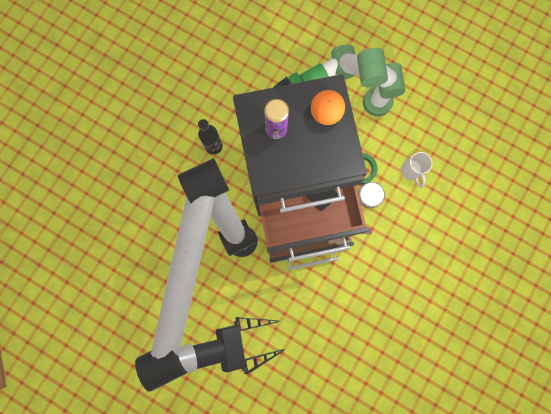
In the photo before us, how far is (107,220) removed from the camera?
1459mm

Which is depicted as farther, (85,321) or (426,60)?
(426,60)

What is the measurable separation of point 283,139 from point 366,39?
0.71 m

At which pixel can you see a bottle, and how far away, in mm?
[209, 137], 1335 mm

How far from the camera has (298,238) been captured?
120.4 cm

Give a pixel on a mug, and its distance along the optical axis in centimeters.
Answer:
[419, 165], 148.6 centimeters

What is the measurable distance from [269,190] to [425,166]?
2.109 feet

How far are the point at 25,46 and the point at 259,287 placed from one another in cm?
118.3

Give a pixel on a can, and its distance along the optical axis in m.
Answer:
[371, 195], 1.440 m

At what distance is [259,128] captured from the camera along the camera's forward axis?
3.553 feet

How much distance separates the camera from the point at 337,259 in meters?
1.40

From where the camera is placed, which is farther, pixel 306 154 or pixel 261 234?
pixel 261 234

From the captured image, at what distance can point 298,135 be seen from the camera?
108.1 centimetres

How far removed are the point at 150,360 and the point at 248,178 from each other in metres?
0.72

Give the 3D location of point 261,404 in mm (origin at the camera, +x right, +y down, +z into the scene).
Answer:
(-45, 625, 1380)

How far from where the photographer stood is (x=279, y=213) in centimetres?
121.3

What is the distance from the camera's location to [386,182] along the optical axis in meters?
1.48

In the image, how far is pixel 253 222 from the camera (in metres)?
1.46

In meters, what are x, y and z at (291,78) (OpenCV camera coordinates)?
(0.051, -0.417, 1.415)

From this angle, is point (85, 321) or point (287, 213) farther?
point (85, 321)
